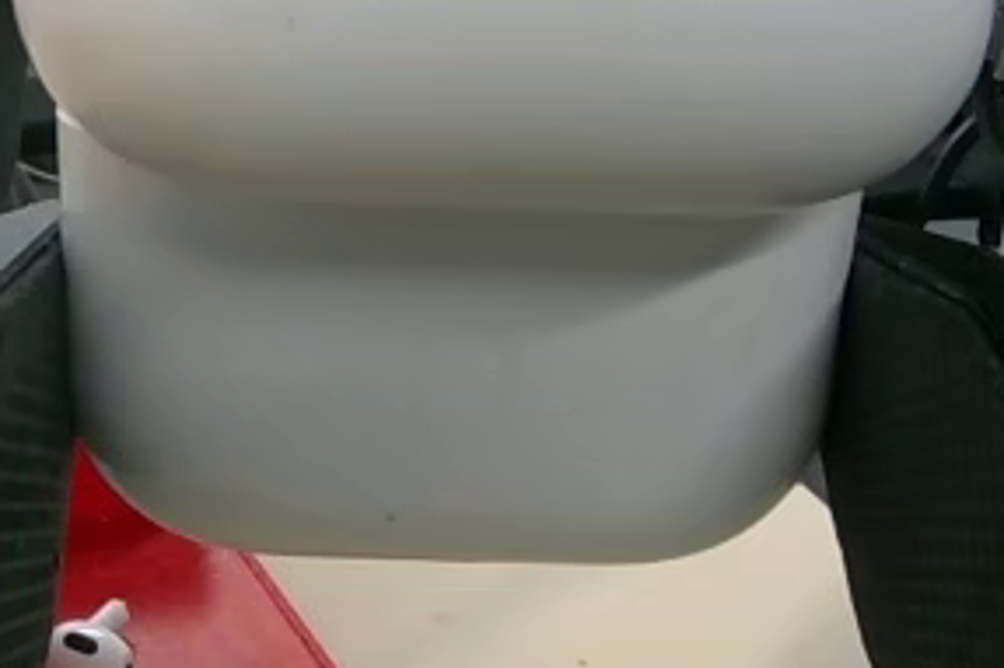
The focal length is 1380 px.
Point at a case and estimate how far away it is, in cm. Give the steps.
Location: (505, 194)
Edge pixels: (63, 166), (860, 195)
Size in pixels = √((860 - 63)² + (195 - 166)²) = 798 px
True size ≈ 4.8 cm
Depth = focal length · true size / size in pixels = 1380 · 4.8 / 798 = 8.3 cm
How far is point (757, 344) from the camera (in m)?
0.084
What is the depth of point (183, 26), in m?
0.073
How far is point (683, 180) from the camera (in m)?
0.076
